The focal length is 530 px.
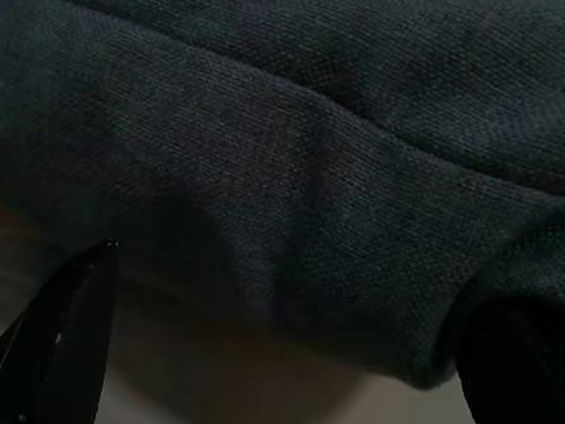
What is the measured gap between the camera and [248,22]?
0.092 m

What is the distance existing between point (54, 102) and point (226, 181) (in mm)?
40

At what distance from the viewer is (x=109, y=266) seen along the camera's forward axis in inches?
3.87

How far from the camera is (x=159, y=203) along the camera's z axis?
10.4 centimetres

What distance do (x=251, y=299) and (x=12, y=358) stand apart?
4.7 cm

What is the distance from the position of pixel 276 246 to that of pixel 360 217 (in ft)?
0.058

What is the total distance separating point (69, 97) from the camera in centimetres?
10.0

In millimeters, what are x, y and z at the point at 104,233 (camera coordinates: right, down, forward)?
(-42, 5, 120)

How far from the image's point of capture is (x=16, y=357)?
72 mm

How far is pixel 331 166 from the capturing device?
3.57 inches

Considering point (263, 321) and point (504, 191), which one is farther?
point (263, 321)

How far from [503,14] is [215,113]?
5.0 centimetres

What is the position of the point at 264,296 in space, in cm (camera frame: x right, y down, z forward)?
(-0.4, 1.7, 10.5)

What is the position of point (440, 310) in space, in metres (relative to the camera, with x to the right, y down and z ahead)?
(0.026, 0.017, 0.092)

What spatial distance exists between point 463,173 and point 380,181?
0.013 meters

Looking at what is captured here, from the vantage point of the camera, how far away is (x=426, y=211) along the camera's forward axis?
87 millimetres

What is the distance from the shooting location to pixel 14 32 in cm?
10.5

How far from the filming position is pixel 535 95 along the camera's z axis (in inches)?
3.35
